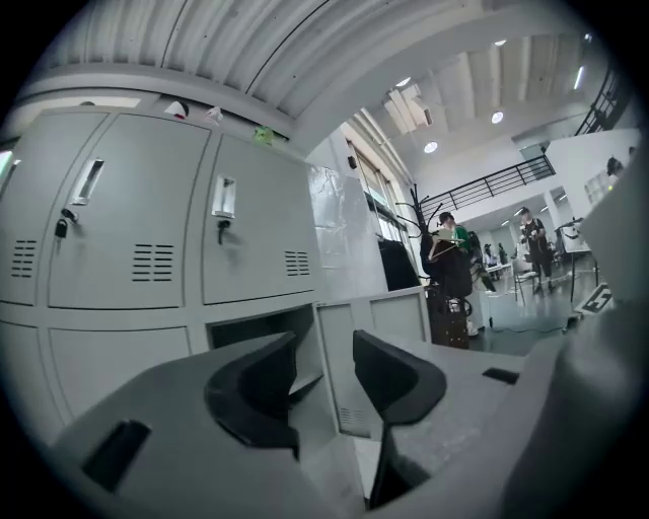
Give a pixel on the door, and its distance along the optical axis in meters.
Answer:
(402, 312), 0.287 meters

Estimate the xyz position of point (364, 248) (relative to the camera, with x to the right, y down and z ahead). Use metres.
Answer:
(0.177, -0.041, 0.690)

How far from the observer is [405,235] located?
4.433 m

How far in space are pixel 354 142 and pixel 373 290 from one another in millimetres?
4264

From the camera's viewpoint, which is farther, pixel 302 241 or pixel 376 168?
pixel 376 168

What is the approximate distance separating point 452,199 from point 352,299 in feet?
21.708

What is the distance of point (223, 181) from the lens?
10.90 inches

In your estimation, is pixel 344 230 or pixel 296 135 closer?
pixel 344 230

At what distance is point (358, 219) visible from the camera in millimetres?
723

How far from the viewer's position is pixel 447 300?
843 mm

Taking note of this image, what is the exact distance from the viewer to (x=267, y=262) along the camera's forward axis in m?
0.315

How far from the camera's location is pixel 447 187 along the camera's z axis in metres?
4.502

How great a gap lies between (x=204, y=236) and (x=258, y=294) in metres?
0.149

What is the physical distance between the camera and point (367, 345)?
0.263 feet

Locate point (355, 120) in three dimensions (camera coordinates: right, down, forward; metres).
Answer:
(0.708, -3.333, 2.925)

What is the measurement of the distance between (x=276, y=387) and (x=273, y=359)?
17 millimetres

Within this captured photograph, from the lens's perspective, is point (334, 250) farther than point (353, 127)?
No

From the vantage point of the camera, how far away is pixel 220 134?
28.4 centimetres
